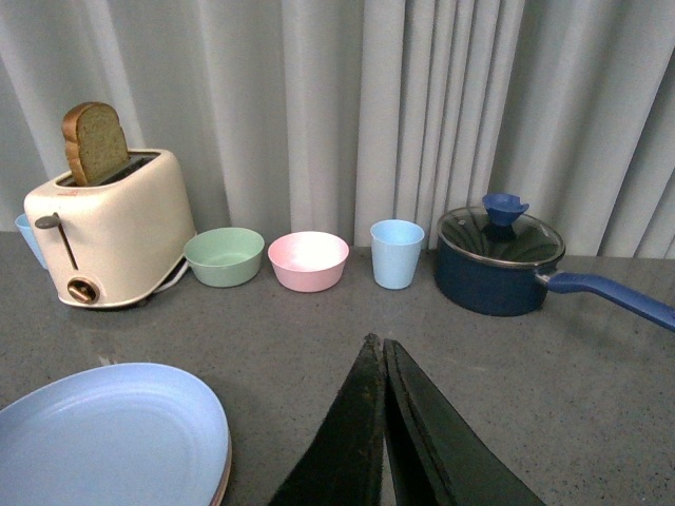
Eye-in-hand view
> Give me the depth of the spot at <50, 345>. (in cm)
50.4
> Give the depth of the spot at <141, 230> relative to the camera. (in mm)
551
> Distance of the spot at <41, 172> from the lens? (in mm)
711
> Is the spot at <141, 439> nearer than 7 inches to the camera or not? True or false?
false
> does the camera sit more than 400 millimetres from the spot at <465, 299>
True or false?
true
